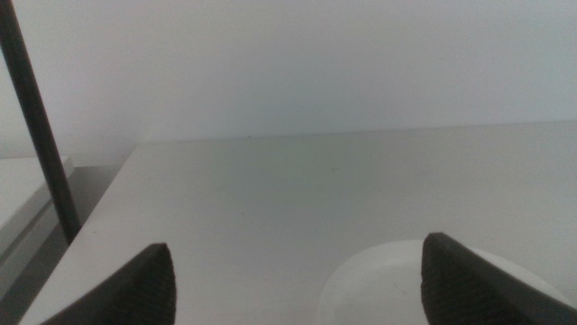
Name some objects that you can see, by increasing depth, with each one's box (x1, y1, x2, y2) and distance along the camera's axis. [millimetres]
1. white plate: [316, 240, 572, 325]; 342 mm
2. black pole: [0, 0, 80, 244]; 354 mm

